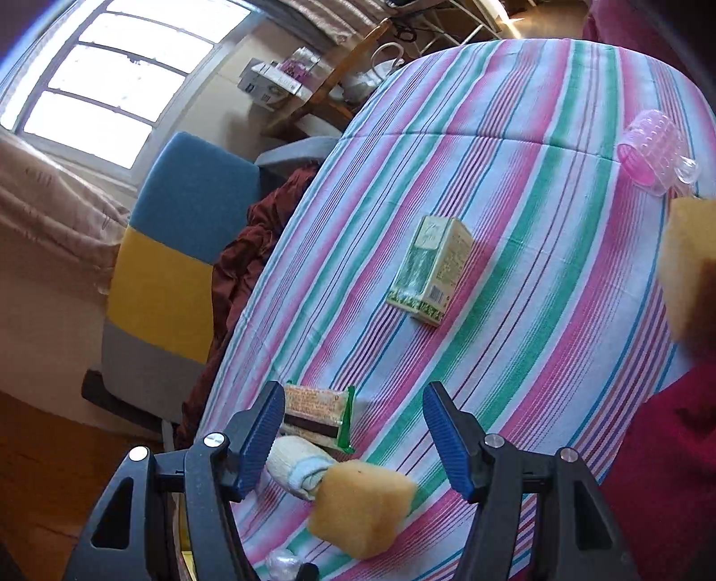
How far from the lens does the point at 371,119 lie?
1.131ft

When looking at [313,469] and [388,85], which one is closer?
[313,469]

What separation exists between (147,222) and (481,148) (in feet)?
3.173

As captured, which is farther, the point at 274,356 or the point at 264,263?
the point at 264,263

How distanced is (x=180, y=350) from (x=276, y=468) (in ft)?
3.032

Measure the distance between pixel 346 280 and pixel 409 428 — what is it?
0.504 feet

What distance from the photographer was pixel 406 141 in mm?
271

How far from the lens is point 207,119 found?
2.756 feet

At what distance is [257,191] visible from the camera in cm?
80.7

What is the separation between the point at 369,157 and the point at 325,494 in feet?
1.185

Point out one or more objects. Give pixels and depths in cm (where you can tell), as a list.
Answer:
- bar (316, 416): 22.0 cm
- green box (432, 268): 16.6 cm
- sponge (360, 507): 13.8 cm
- pink hair roller (654, 152)
- sock (300, 463): 17.3 cm

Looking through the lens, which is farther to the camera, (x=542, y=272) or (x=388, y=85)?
(x=388, y=85)

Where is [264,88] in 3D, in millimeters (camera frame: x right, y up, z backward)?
(-334, 855, -754)

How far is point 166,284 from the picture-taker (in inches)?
31.20

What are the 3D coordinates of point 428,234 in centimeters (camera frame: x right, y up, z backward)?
(5.2, 5.2, -17.7)

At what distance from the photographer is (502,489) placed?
0.174ft

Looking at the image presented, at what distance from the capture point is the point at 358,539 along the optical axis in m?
0.130

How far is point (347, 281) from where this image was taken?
0.883 feet
